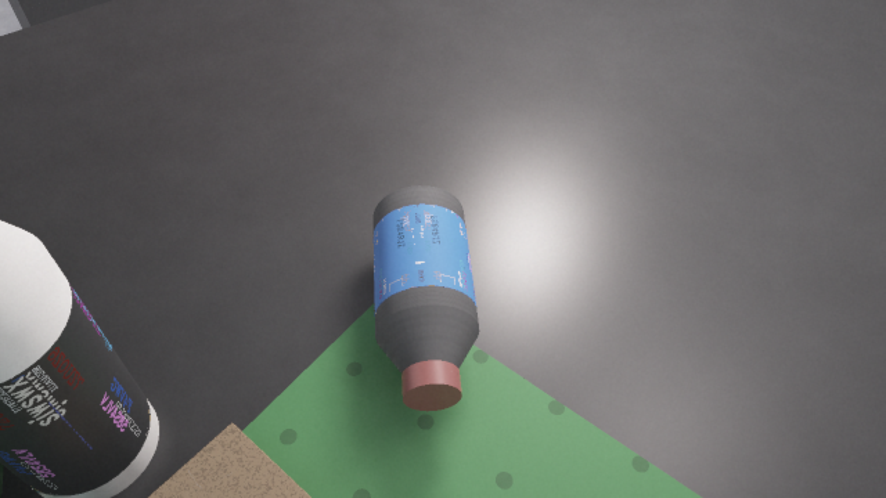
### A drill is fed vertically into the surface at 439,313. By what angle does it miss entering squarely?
Approx. 33°

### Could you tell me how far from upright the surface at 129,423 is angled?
Approx. 0°

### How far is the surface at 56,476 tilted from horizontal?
Approx. 90°

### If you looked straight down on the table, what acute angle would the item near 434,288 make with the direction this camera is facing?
Approx. 7°

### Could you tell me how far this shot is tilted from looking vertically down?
Approx. 39°

